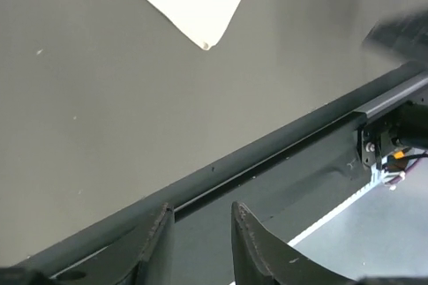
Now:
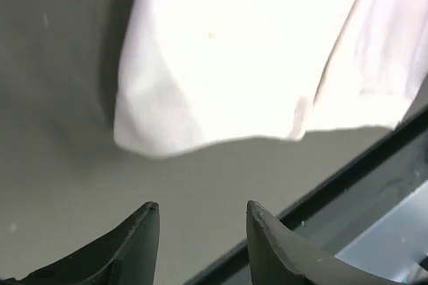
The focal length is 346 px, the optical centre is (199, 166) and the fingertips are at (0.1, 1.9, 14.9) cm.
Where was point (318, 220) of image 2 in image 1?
[267, 179]
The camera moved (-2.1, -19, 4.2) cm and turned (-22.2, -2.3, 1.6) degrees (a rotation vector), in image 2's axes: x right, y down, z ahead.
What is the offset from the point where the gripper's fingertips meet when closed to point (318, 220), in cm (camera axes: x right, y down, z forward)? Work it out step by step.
Match in image 1: (267, 179)
Lens distortion: small
Without the rotation = (267, 179) rotated by (22.2, 2.3, -1.6) degrees = (285, 37)
Shift in y = 37 − 220 = -183 px
Pixels from centre = 37 − 166 = -129 px
Depth = (focal length × move down − pixels from centre × move ahead) ÷ shift = (346 × (-19) − (-129) × 4.2) ÷ (-183) = (-6574 − (-541.8)) ÷ (-183) = -6032.2 ÷ (-183) = 33.0 cm
Right of the camera = (x − centre x) × depth ÷ focal length = (318 − 199) × 33.0 ÷ 346 = 11.3 cm
Down from the camera = (y − centre y) × depth ÷ focal length = (220 − 166) × 33.0 ÷ 346 = 5.2 cm
From the fingertips = (right, down, depth) − fingertips = (11.3, 5.2, 33.0) − (0.1, 1.9, 14.9) = (11.2, 3.3, 18.1) cm
Would the fingertips close on that exact spot? no
